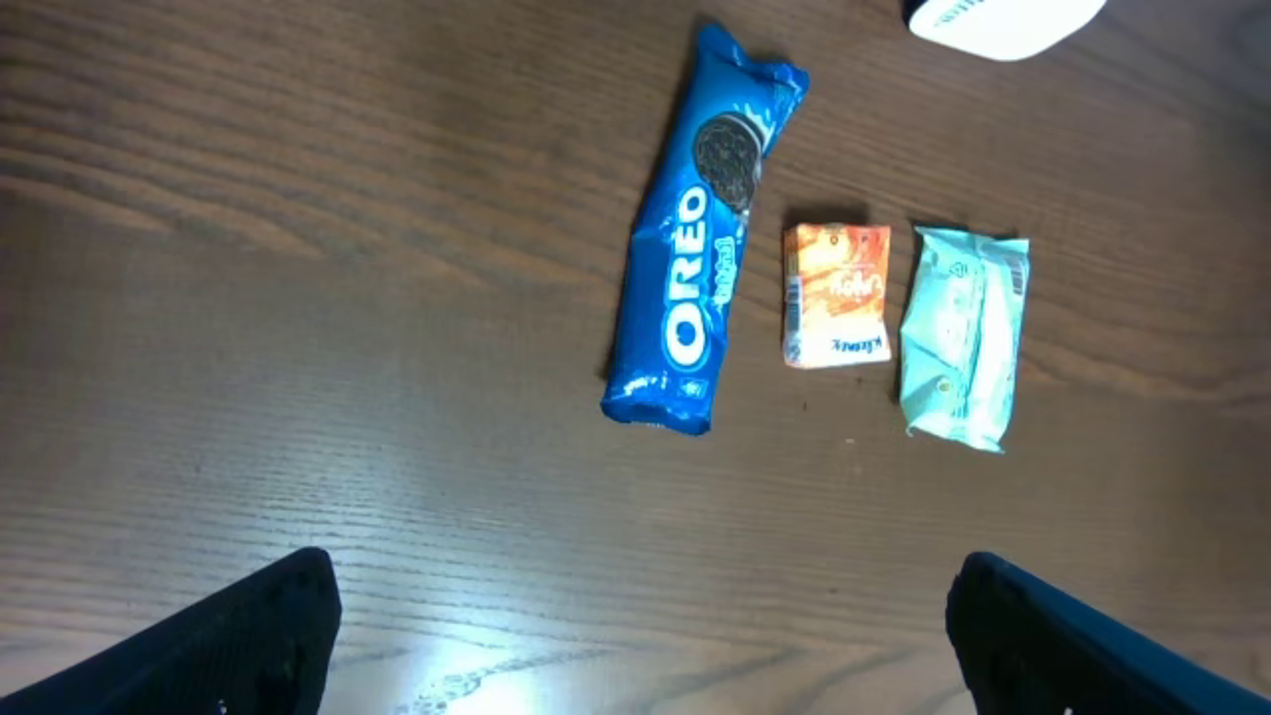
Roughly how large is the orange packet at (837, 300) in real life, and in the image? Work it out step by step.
Real size: about 7.4 cm
Edges: (837, 223), (837, 366)
Size in pixels = 366 - 223 = 143 px
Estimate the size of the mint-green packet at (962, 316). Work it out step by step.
Real size: about 11.9 cm
Edges: (949, 439), (971, 234)
Size in pixels = sqrt((971 - 949)^2 + (439 - 234)^2) = 206 px
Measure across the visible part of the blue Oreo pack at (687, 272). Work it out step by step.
Real size: about 18.6 cm
Edges: (644, 421), (750, 59)
Size in pixels = sqrt((750 - 644)^2 + (421 - 59)^2) = 377 px
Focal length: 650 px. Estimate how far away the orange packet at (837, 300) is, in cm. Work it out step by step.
Distance from the camera = focal length * real size / size in pixels = 650 * 7.4 / 143 = 33.6 cm
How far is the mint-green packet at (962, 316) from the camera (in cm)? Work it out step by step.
Distance from the camera = focal length * real size / size in pixels = 650 * 11.9 / 206 = 37.5 cm
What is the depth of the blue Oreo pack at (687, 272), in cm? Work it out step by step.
Distance from the camera = focal length * real size / size in pixels = 650 * 18.6 / 377 = 32.1 cm
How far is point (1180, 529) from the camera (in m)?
0.46
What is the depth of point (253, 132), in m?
0.28
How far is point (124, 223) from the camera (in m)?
0.27
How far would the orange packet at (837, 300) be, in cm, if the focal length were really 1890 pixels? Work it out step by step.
Distance from the camera = focal length * real size / size in pixels = 1890 * 7.4 / 143 = 97.8 cm
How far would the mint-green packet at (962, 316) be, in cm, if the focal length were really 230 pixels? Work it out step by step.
Distance from the camera = focal length * real size / size in pixels = 230 * 11.9 / 206 = 13.3 cm
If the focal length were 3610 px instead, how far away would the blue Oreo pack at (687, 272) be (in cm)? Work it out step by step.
Distance from the camera = focal length * real size / size in pixels = 3610 * 18.6 / 377 = 178.1 cm
